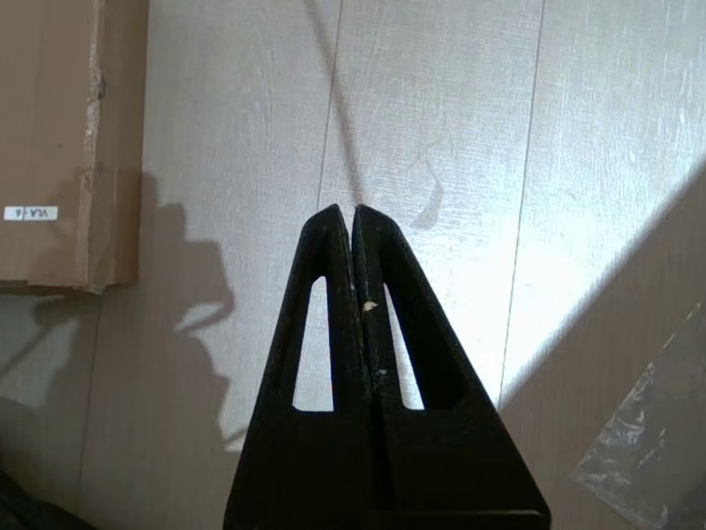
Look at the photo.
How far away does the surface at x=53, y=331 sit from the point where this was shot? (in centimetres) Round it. 58 centimetres
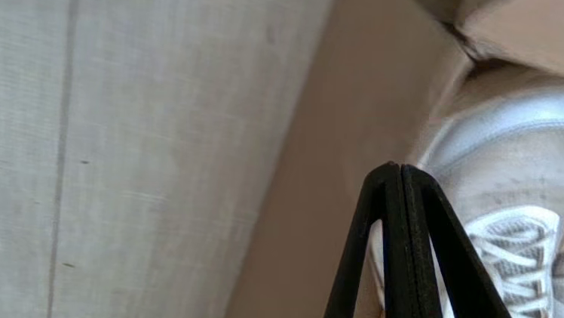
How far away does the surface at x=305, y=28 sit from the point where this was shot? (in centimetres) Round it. 26 centimetres
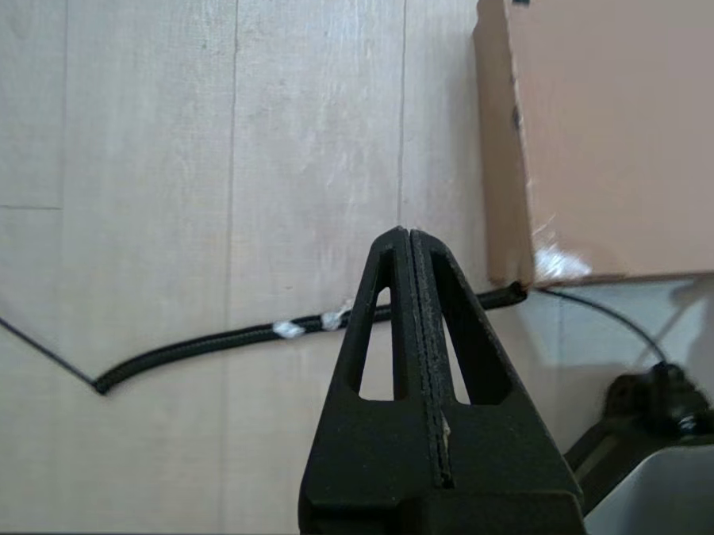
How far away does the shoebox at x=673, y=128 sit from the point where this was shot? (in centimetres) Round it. 50 centimetres
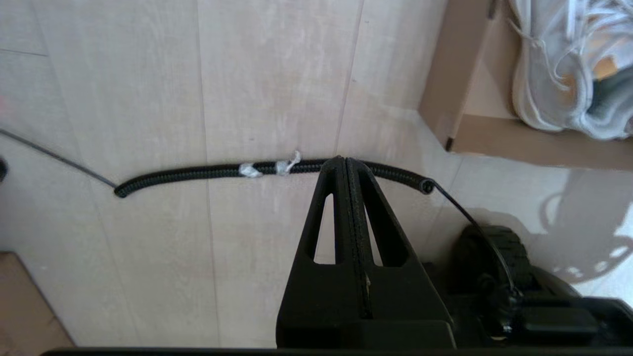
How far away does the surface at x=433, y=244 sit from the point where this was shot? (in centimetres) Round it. 61 centimetres
